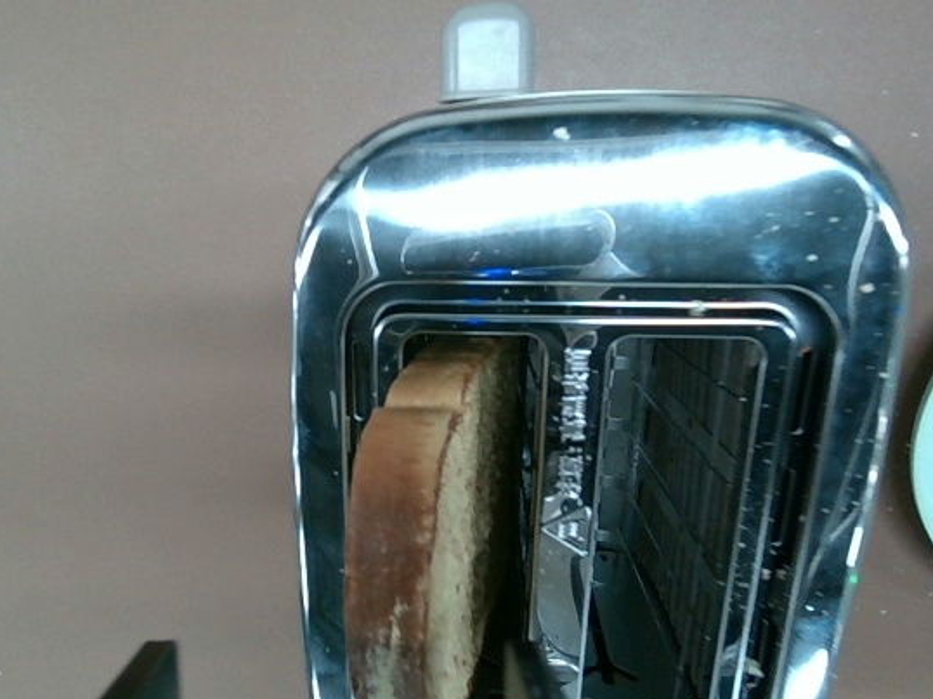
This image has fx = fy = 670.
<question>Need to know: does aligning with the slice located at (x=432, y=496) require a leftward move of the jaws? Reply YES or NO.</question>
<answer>NO</answer>
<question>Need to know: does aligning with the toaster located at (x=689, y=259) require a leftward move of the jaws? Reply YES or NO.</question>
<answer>NO</answer>
